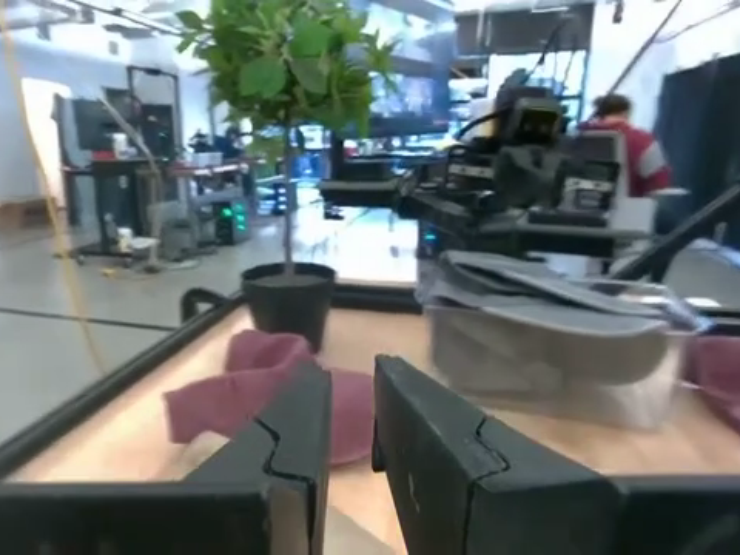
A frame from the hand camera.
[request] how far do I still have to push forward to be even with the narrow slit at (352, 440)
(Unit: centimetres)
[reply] approx. 24.7 cm
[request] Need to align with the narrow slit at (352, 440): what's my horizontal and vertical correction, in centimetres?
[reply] 3.1 cm to the right, 20.7 cm down
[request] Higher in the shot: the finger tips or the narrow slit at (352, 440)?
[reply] the finger tips
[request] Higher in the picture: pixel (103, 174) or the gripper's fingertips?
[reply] pixel (103, 174)
